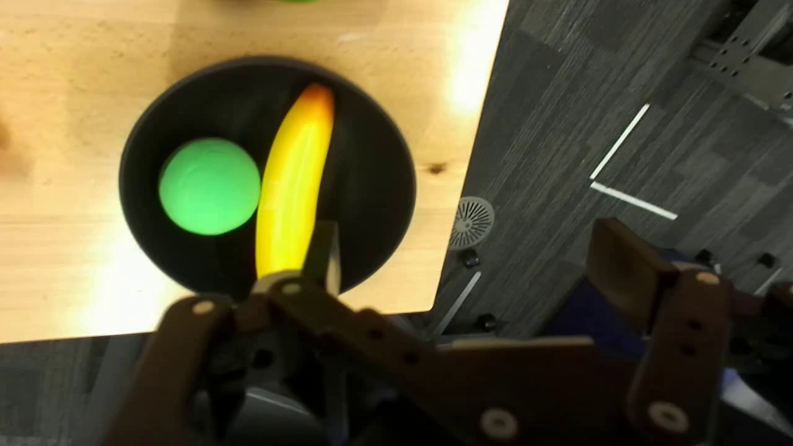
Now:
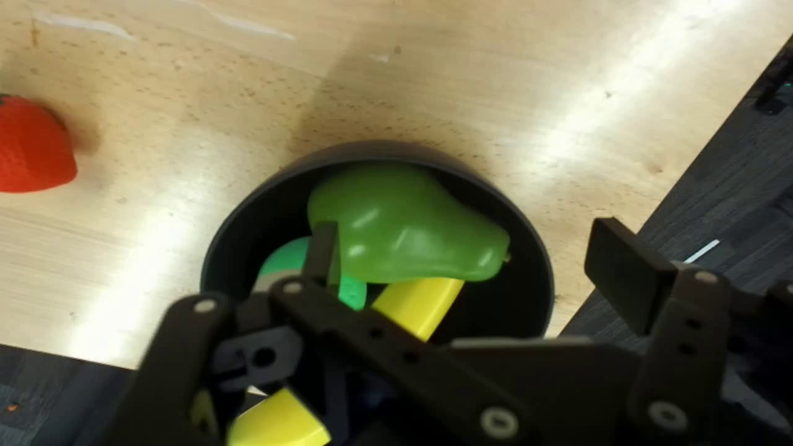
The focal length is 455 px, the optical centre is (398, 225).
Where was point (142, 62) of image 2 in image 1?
[17, 52]
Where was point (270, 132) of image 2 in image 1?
[149, 84]
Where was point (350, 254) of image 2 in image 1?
[240, 159]
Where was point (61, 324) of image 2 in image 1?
[39, 310]
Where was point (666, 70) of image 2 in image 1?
out of view
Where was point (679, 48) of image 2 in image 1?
out of view
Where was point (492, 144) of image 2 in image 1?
[337, 43]
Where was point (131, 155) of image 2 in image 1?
[40, 139]
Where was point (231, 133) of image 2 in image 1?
[117, 95]
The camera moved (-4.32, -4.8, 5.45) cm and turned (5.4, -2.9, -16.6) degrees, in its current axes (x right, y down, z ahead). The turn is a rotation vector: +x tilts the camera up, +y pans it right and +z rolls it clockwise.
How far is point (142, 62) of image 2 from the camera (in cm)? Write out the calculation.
Match in image 1: (17, 52)
Lens distortion: small
Without the rotation = (17, 52) rotated by (-5.4, 2.9, 16.6) degrees = (122, 15)
Parallax in y = 15 - 62 = -47 px
Pixels from centre = 15 - 225 = -210 px
Depth = (focal length * move down - pixels from centre * move ahead) / parallax = (455 * (-4.8) - (-210) * 5.45) / (-47) = (-2184 - (-1144.5)) / (-47) = -1039.5 / (-47) = 22.1 cm
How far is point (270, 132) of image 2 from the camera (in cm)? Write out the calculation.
Match in image 1: (149, 84)
Lens distortion: small
Without the rotation = (149, 84) rotated by (-5.4, 2.9, 16.6) degrees = (226, 74)
Parallax in y = 74 - 132 = -58 px
Pixels from centre = 74 - 225 = -151 px
Depth = (focal length * move down - pixels from centre * move ahead) / parallax = (455 * (-4.8) - (-151) * 5.45) / (-58) = (-2184 - (-822.95)) / (-58) = -1361.05 / (-58) = 23.5 cm
